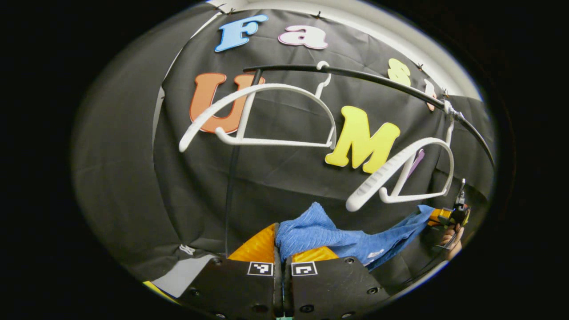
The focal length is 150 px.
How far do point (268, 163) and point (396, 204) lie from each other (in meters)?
0.754

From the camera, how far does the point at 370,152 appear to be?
55.8 centimetres

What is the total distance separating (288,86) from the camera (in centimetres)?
14.2

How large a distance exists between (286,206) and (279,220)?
0.115 m

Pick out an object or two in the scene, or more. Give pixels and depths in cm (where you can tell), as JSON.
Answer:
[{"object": "blue ribbed garment", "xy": [329, 236]}, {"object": "black rail", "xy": [382, 80], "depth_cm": 14.2}]

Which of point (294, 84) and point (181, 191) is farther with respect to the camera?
point (181, 191)

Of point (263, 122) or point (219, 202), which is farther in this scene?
point (219, 202)

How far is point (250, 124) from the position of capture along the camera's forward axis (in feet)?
1.648

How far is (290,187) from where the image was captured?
59.7 cm

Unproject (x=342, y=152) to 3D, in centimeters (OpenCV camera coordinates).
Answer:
(24.7, -4.9, 56.3)

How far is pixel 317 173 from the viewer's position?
58.5 cm

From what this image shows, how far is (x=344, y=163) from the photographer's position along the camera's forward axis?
581 mm

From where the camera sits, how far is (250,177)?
56.9 centimetres

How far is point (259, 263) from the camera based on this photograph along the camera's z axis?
6.3 centimetres

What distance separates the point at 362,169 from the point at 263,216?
1.788 ft

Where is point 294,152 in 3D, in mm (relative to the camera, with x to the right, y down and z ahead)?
(40, -43, 546)

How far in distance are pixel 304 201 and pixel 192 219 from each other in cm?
69.6

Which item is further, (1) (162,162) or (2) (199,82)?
(1) (162,162)
